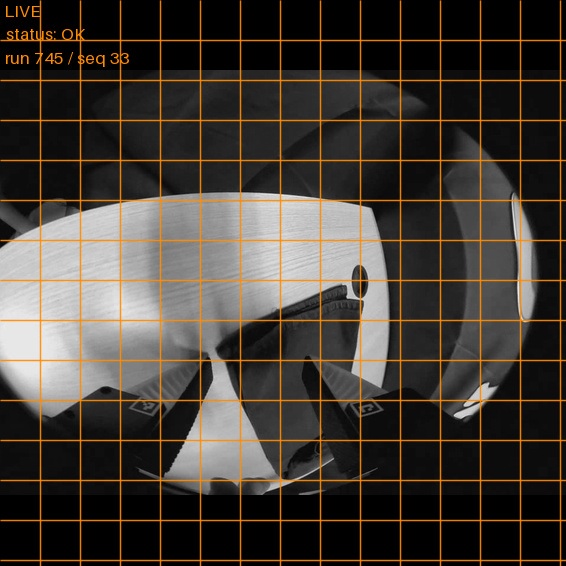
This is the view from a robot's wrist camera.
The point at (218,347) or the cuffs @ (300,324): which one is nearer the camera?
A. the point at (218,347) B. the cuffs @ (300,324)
A. the point at (218,347)
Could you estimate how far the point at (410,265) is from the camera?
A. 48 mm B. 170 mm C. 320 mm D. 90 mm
C. 320 mm
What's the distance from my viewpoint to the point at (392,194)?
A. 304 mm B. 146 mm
A. 304 mm
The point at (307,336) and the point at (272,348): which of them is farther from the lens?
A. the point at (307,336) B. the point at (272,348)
A. the point at (307,336)
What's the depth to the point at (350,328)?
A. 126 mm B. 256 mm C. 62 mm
B. 256 mm
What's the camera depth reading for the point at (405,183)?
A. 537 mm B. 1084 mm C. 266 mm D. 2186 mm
C. 266 mm
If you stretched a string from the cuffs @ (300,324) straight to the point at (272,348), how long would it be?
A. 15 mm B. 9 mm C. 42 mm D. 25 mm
C. 42 mm
